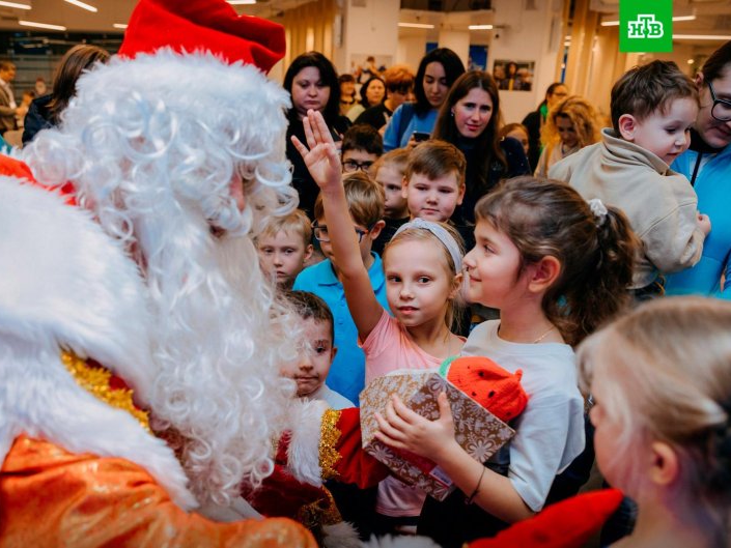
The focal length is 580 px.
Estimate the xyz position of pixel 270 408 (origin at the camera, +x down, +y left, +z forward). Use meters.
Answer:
(0.28, 0.20, 1.18)

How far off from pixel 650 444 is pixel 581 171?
148 cm

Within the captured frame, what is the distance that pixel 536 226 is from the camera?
1348mm

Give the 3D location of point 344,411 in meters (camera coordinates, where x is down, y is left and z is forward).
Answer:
(0.30, 0.05, 1.28)

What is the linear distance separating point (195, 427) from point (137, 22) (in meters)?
0.79

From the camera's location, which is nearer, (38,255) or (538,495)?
(38,255)

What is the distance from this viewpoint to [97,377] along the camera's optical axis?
83 cm

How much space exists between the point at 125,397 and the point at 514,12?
34.9ft

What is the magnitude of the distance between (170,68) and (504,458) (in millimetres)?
1020

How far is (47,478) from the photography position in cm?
77

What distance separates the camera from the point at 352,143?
3.27 metres

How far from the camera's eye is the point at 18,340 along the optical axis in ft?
2.60

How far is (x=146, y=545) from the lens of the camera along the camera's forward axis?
0.75 meters

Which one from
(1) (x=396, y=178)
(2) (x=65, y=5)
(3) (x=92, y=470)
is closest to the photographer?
(3) (x=92, y=470)

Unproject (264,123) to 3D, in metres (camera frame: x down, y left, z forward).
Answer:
(-0.28, 0.19, 1.07)

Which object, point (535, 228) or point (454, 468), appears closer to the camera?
point (454, 468)

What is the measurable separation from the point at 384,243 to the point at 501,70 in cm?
870

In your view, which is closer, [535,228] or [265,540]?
[265,540]

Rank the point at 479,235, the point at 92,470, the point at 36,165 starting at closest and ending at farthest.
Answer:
the point at 92,470, the point at 36,165, the point at 479,235

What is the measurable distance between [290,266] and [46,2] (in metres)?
15.4

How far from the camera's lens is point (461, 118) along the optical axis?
2.99m

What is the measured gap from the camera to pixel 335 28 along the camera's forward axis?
986cm

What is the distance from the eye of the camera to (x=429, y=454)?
1122 mm
